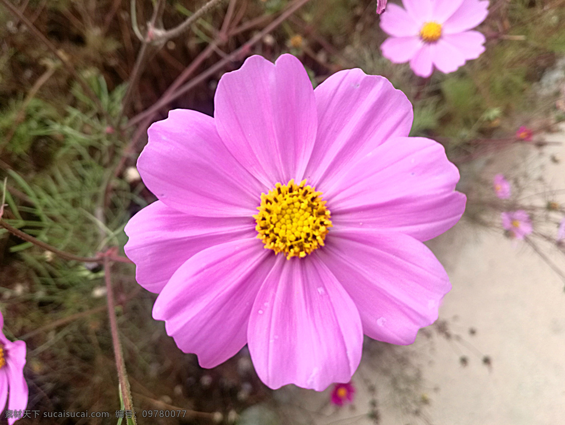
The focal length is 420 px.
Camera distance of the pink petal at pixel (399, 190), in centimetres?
8.2 centimetres.
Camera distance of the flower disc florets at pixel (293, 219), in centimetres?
9.0 centimetres.
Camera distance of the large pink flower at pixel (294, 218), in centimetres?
9.0 centimetres.
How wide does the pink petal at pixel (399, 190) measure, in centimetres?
1.8 centimetres.
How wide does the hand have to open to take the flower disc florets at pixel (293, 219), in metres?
0.016 metres.
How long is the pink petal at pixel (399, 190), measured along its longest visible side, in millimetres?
26 millimetres.
